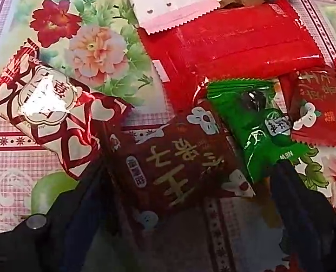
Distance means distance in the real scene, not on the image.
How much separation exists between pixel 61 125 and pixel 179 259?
79 millimetres

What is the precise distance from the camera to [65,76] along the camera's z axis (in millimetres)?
127

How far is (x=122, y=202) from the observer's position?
0.409 ft

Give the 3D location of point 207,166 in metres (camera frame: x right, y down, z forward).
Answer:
(0.017, 0.013, 0.121)

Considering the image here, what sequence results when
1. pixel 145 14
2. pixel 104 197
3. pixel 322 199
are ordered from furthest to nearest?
pixel 145 14
pixel 104 197
pixel 322 199

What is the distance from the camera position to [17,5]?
0.160 metres

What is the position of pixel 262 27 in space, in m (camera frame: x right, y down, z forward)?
(0.058, -0.067, 0.161)

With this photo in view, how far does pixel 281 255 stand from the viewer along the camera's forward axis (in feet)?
0.407

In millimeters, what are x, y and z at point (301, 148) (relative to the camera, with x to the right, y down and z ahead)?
(68, 8, 135)

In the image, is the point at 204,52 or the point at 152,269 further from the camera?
the point at 204,52

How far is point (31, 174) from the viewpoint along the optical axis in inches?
4.88

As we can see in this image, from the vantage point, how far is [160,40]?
0.155 metres

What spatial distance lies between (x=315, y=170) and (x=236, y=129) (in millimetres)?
57

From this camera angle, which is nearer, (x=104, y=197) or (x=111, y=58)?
(x=104, y=197)

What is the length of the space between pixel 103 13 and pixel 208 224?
0.138 metres

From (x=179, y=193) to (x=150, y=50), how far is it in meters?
0.083

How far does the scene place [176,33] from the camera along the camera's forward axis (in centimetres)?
15.3

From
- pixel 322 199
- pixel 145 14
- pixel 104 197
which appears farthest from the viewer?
pixel 145 14

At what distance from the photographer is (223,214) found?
13.0 cm

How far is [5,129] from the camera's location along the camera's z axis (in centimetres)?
13.0

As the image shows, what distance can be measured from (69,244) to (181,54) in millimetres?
111

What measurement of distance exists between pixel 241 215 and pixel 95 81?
0.331 feet

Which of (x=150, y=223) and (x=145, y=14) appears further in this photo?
(x=145, y=14)
